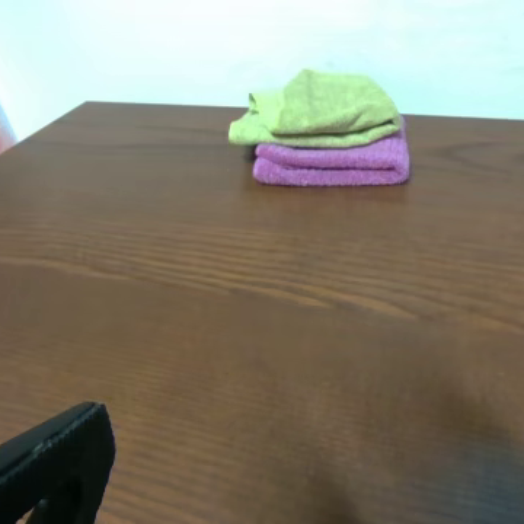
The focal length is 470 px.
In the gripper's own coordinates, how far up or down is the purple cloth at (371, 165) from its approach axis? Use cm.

Go 4.0 centimetres down.

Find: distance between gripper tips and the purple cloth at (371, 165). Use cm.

37.1 centimetres from the fingertips.

